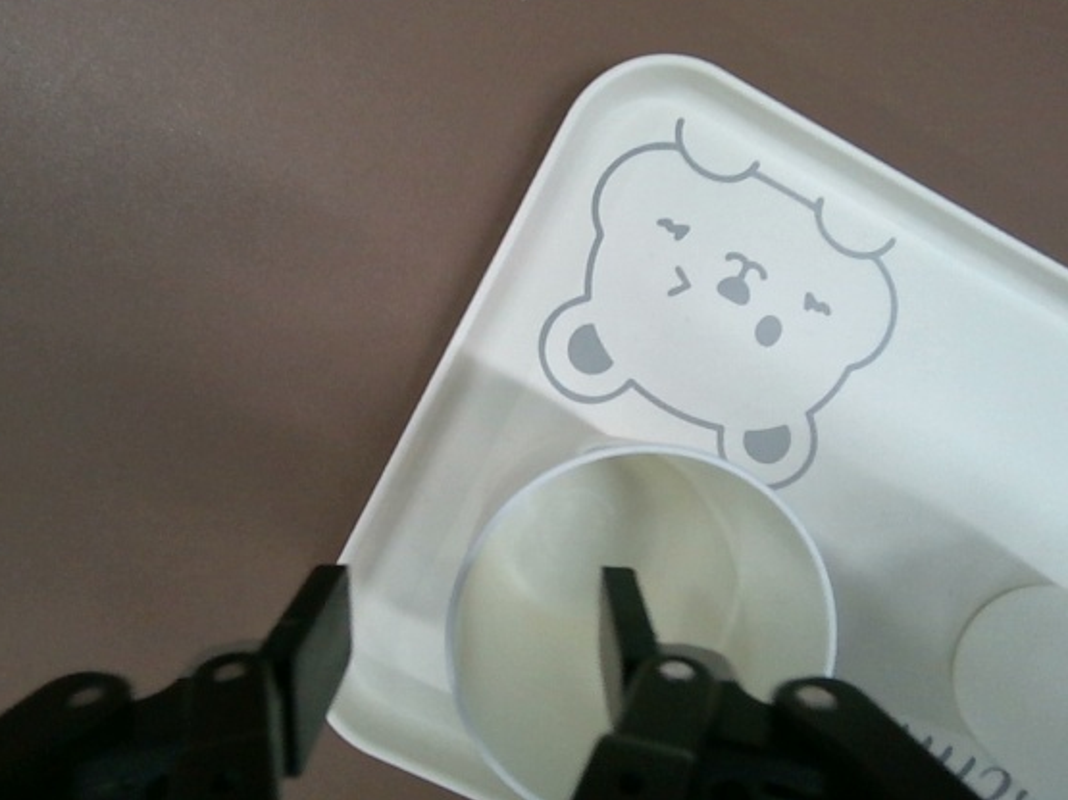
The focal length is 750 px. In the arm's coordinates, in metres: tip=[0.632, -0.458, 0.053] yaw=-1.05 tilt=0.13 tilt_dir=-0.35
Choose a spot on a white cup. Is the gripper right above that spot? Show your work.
White cup: pixel (543, 600)
Where the gripper would land: (472, 617)
Gap right in the picture: about 0.022 m
Gap up in the picture: about -0.012 m (measured in the arm's xy plane; from this camera angle, the point appears above the landing spot)
Picture right, in the arm's axes = (cos(yaw), sin(yaw)) = (cos(-1.05), sin(-1.05)) = (0.498, -0.867)
Picture up, in the arm's axes = (-sin(yaw), cos(yaw)) = (0.867, 0.498)
Move = gap right * picture right + gap up * picture up = 0.022 * (0.498, -0.867) + (-0.012) * (0.867, 0.498) = (0.001, -0.025) m
New position = tip + move = (0.632, -0.458) + (0.001, -0.025) = (0.633, -0.483) m
Length of the move = sqrt(0.001^2 + (-0.025)^2) = 0.025 m
Lined up (within 0.02 m)? 0.025 >= 0.02, so no
